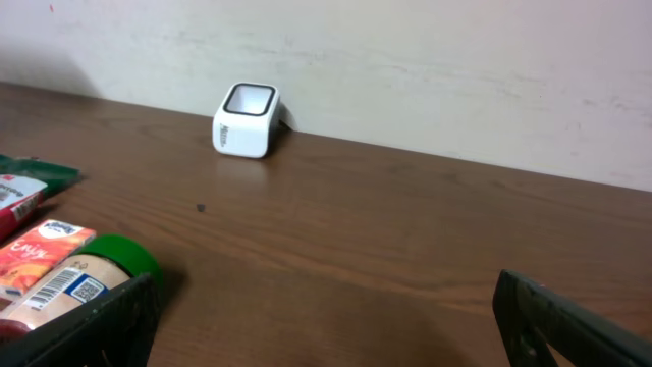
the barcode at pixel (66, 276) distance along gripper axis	9.6 centimetres.
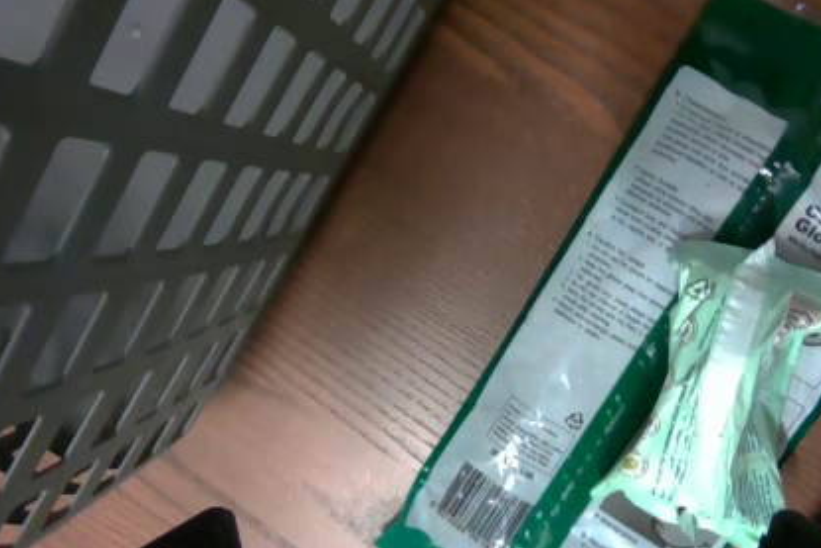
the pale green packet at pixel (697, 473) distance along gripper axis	12.1 centimetres.
